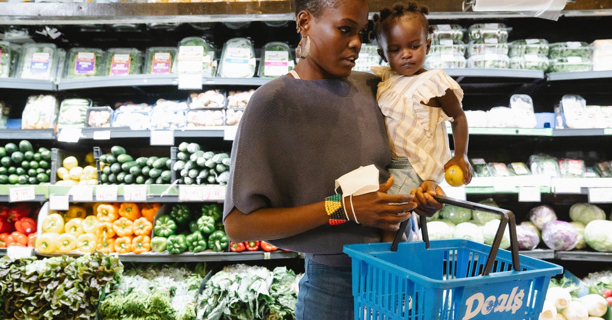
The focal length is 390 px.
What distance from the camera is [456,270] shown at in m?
1.22

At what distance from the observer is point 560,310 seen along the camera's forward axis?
2555mm

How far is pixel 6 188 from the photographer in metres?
3.11

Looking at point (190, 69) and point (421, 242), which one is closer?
point (421, 242)

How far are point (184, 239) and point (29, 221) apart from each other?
148cm

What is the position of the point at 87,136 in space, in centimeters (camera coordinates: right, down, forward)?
(-171, -19, 308)

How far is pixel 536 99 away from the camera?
3566 millimetres

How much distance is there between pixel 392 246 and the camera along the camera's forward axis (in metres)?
1.08

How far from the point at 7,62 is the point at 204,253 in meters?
2.36

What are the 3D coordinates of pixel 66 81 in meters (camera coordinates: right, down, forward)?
(-1.90, -0.62, 3.12)

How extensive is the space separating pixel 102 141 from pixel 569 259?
13.1ft

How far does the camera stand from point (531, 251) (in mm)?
2939

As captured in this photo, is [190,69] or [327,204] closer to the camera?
[327,204]

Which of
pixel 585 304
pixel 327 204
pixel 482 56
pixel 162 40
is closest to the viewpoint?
pixel 327 204

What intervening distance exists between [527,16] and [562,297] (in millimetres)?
1942

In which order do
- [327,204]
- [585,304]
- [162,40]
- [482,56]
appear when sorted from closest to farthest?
[327,204] < [585,304] < [482,56] < [162,40]

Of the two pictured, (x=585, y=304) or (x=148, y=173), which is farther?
(x=148, y=173)

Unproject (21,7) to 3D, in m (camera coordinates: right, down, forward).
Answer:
(-2.12, -1.14, 2.94)

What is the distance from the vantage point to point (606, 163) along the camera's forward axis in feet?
10.8

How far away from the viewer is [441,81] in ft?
4.34

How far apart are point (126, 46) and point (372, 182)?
11.6 ft

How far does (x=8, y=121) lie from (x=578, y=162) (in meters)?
4.98

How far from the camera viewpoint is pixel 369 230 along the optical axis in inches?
47.2
